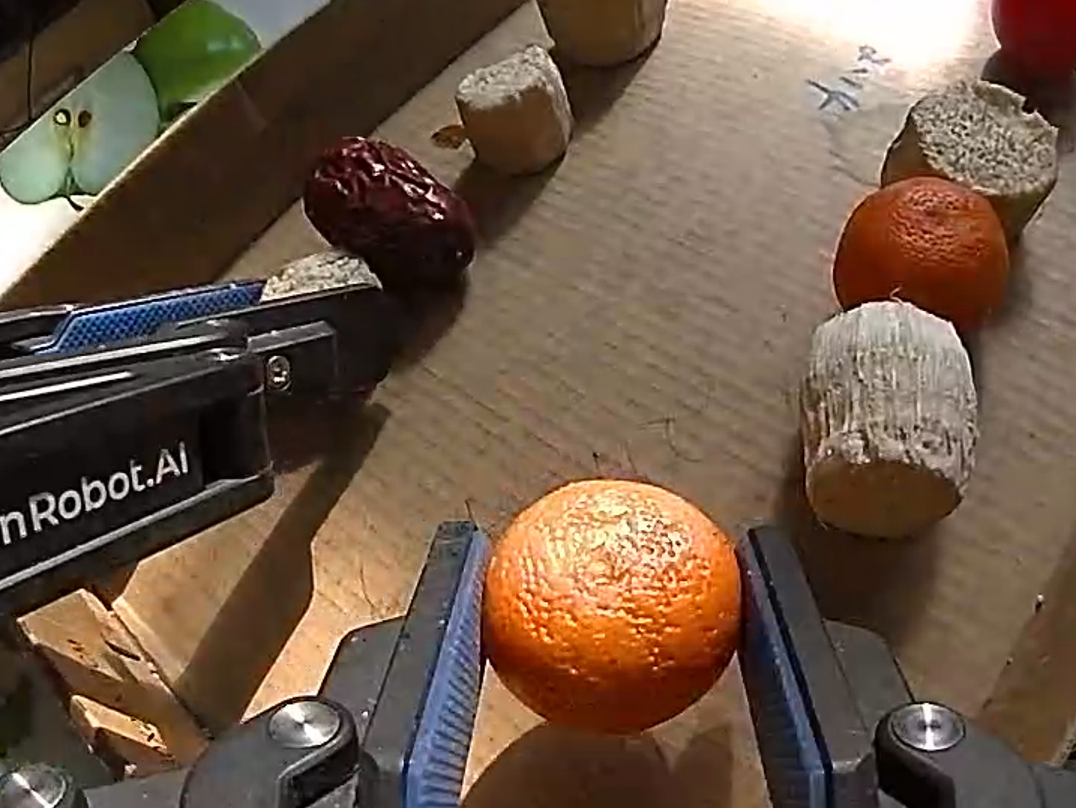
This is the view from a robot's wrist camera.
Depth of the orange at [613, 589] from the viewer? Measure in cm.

Approximately 10.4 cm

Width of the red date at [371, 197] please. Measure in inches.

Approximately 0.9 in

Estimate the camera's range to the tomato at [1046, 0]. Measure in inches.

Approximately 7.2 in

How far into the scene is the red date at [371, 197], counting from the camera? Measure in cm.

Approximately 18.1 cm

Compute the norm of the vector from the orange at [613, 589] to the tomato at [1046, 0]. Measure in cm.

Approximately 16.3 cm

